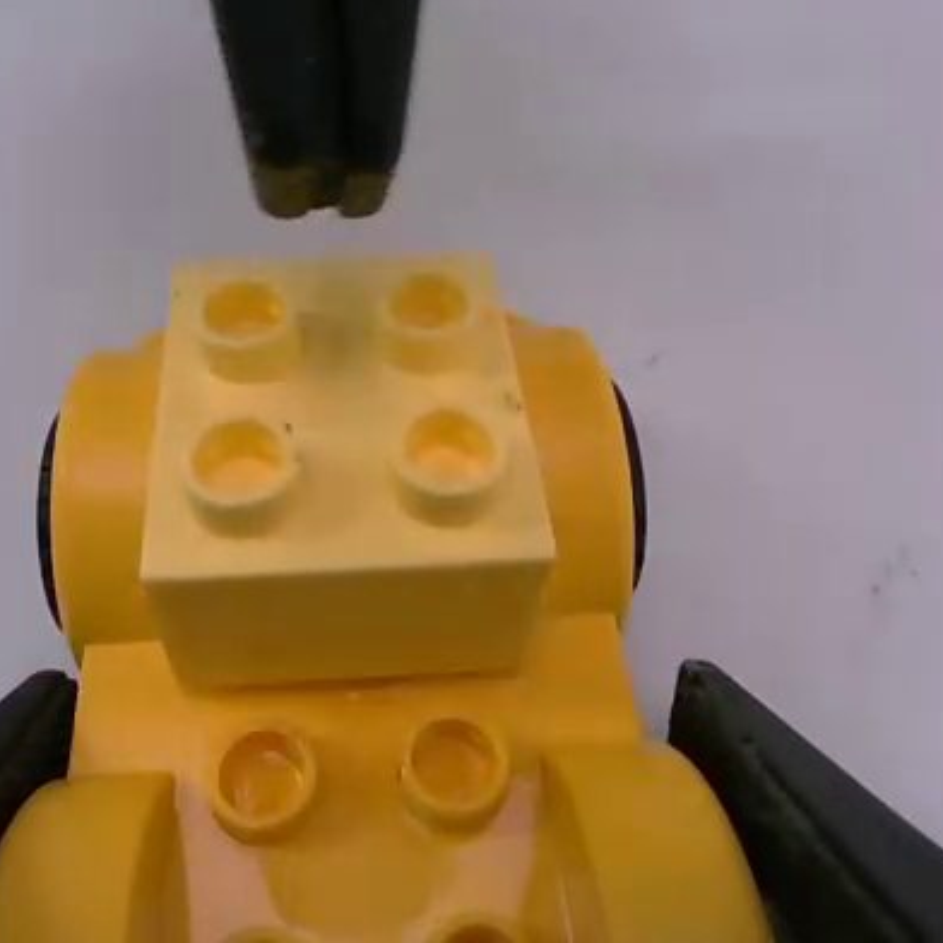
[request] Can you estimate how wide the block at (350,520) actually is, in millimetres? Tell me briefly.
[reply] From the image, the width of the block at (350,520) is estimated at 31 millimetres.
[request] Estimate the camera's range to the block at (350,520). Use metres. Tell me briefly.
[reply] The block at (350,520) appears at a camera distance of 0.072 metres.
